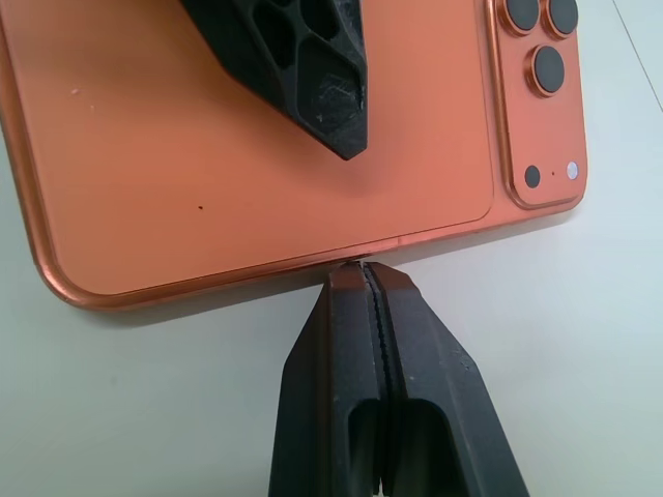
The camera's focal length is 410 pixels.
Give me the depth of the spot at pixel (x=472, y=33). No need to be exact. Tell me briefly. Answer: 5 inches from the camera.
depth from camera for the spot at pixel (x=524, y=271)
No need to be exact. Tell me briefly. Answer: I'd estimate 5 inches.
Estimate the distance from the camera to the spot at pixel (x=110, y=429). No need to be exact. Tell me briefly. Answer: Roughly 3 inches.
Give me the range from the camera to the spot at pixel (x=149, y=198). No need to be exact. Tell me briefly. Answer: I'd estimate 3 inches.
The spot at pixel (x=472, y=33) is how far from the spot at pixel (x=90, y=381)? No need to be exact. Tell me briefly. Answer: Looks like 5 inches.
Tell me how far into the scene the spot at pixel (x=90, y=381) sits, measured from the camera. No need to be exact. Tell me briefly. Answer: Roughly 3 inches.
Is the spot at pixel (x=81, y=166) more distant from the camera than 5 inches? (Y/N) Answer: N
